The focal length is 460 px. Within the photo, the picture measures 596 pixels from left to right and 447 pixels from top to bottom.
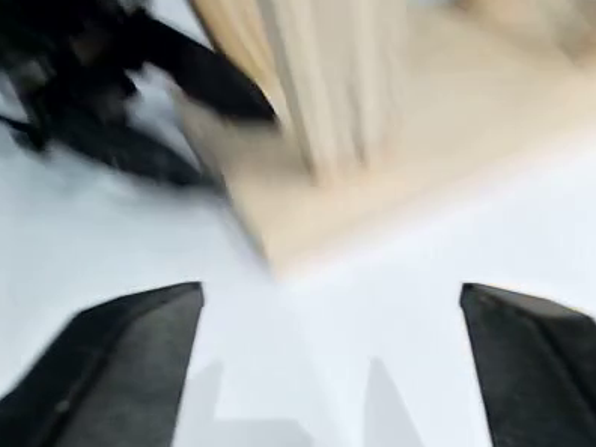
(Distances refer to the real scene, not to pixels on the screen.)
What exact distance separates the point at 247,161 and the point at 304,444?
129 mm

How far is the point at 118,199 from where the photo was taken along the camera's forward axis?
0.233 metres

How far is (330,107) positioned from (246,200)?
0.056m

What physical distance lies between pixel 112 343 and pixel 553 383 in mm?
63

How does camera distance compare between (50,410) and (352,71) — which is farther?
(352,71)

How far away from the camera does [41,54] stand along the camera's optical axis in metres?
0.200

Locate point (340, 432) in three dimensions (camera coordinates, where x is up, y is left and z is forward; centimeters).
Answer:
(-7.2, -1.5, 14.9)

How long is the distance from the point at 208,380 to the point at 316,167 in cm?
9.7

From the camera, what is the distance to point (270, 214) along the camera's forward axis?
0.650ft

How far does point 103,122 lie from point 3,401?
0.183 meters

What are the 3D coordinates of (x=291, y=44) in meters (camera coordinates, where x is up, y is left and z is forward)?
(0.055, 0.002, 0.150)

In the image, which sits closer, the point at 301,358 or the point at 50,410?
the point at 50,410

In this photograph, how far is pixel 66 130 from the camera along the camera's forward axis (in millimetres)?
217

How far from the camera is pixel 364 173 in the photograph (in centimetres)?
20.7

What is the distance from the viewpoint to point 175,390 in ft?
0.276

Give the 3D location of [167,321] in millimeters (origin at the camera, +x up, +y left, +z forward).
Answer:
(-18, 24, 83)

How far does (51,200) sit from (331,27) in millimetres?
169

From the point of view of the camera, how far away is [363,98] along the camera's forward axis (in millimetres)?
175

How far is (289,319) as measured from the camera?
18.0cm

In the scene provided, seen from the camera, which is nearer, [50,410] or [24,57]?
[50,410]

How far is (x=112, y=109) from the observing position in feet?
0.737
